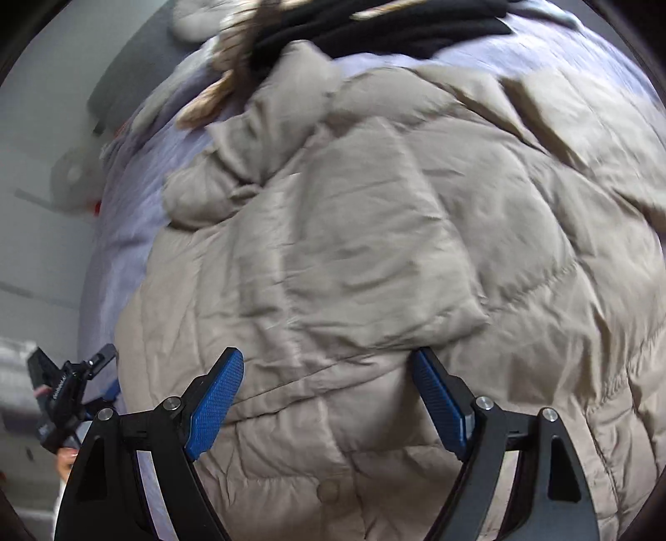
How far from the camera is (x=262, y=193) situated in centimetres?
16.8

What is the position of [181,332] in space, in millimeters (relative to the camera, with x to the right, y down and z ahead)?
(-117, 41, 174)

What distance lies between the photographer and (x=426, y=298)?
103 millimetres

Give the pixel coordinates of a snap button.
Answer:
[328,491]

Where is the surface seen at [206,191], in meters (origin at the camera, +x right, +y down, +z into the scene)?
(-0.095, -0.070, 0.174)

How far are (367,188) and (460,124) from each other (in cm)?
6.8

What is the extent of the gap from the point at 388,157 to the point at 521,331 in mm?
108

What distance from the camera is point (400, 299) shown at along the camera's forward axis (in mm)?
108

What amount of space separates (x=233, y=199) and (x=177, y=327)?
111 millimetres

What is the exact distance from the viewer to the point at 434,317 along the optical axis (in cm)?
9.9

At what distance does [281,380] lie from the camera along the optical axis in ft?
0.422

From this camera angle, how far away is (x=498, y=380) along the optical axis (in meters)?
0.085

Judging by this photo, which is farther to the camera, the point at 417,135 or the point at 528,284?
the point at 417,135

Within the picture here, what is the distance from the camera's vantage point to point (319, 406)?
11.6 cm

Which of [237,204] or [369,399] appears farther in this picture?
[237,204]

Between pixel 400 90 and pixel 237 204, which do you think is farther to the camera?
pixel 237 204

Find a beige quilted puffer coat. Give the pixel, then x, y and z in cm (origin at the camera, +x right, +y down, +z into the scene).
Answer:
(375, 250), at (2.1, -1.4, 11.7)

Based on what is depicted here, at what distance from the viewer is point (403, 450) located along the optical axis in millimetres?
94

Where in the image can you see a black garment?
[375,28]

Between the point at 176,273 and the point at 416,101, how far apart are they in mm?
225
